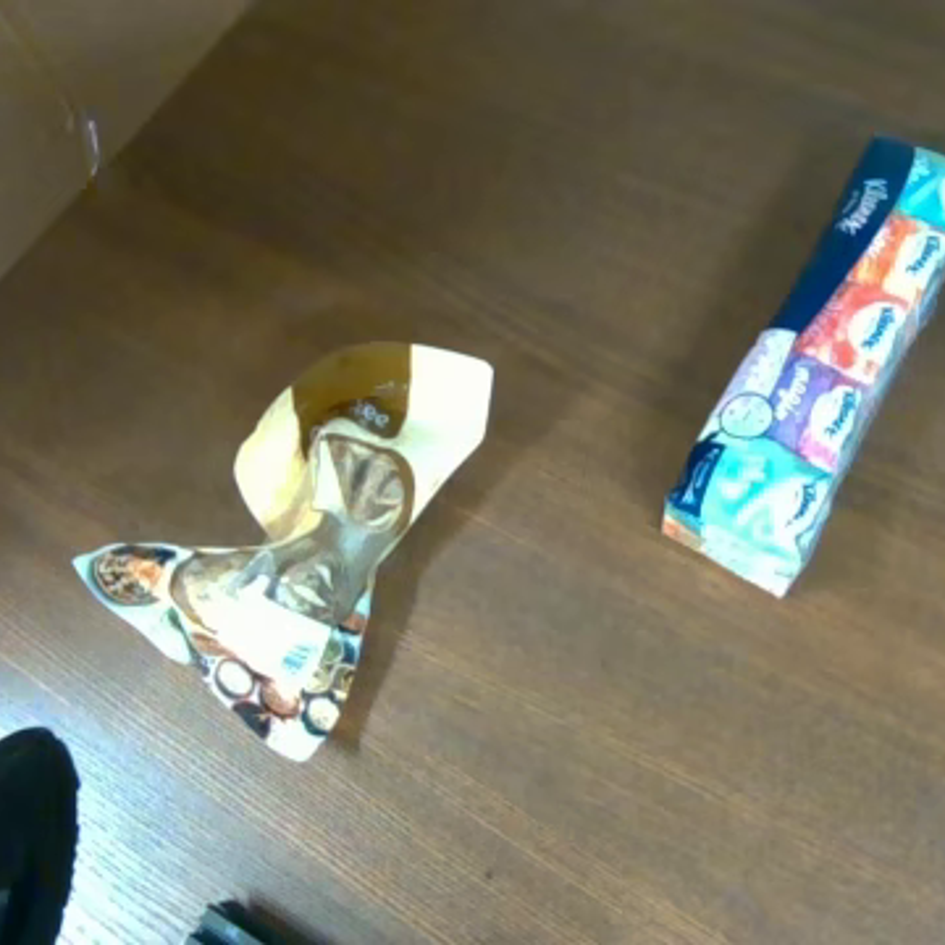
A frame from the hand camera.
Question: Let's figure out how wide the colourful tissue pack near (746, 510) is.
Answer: 6.4 cm, roughly.

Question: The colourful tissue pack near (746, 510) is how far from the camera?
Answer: Approximately 40.0 cm.

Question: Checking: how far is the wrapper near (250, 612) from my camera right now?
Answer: Roughly 40.8 cm.

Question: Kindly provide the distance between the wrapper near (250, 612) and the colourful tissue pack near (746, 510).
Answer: The distance is about 24.1 cm.

